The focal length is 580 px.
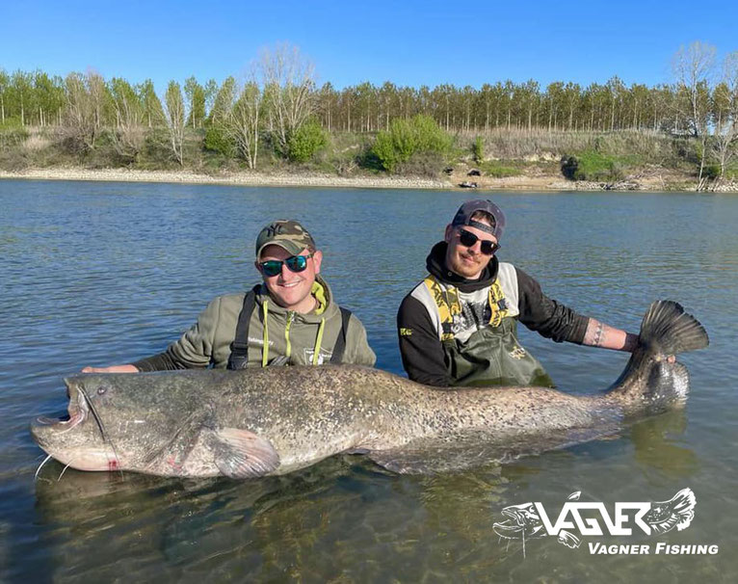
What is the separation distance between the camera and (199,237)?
20391mm

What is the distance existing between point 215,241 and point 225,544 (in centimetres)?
1674

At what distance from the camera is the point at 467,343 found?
5129 millimetres

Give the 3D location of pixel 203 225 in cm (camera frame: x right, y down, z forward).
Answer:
(-700, -284, 2442)

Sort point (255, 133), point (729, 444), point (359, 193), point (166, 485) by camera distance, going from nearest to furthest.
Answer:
1. point (166, 485)
2. point (729, 444)
3. point (359, 193)
4. point (255, 133)

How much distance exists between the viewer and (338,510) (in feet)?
13.2

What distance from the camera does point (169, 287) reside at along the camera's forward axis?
11.9 meters

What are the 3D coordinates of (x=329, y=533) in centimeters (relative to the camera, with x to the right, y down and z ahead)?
(-26, 159, 379)

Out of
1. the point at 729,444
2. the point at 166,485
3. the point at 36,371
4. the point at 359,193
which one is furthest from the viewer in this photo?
the point at 359,193

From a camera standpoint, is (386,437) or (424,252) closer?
(386,437)

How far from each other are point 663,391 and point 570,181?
7245cm

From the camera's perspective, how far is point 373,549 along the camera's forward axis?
3645 millimetres

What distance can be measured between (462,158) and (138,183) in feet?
136

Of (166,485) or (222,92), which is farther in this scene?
(222,92)

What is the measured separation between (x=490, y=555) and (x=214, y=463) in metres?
1.93

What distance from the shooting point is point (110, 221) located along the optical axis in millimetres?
24312

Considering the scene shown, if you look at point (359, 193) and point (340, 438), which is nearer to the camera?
point (340, 438)

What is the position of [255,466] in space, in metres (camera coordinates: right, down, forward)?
(-0.78, 1.21, 3.98)

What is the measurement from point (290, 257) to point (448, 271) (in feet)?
4.86

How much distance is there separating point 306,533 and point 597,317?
7.75 m

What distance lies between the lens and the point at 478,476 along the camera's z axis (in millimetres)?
4375

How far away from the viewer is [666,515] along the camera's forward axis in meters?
4.02

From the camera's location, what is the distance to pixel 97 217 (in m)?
25.5
